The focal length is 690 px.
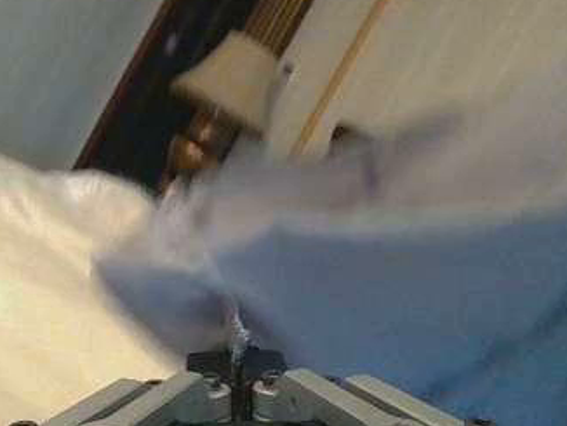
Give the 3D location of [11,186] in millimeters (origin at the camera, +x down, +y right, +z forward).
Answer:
(-52, -544, 1317)

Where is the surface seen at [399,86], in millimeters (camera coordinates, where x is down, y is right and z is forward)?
(-461, 412, 2555)

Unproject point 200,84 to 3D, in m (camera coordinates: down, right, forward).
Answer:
(-0.506, -0.326, 2.671)

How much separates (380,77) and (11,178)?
1.587m

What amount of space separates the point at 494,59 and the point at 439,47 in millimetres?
229

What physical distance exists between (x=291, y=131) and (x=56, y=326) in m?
2.162

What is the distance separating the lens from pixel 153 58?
3.813 meters

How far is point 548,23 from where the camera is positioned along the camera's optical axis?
226.5 centimetres

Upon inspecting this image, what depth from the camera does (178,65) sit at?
3.864 m

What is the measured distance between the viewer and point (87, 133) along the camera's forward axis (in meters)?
3.877

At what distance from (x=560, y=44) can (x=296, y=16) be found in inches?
47.20

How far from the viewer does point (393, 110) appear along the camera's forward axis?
99.62 inches

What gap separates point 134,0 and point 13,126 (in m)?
0.981

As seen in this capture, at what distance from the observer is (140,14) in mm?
3823

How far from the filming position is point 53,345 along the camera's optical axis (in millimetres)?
673

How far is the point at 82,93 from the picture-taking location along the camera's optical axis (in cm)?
377.5

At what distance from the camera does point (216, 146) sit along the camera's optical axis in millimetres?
2818

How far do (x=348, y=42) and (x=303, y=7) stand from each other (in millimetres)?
368
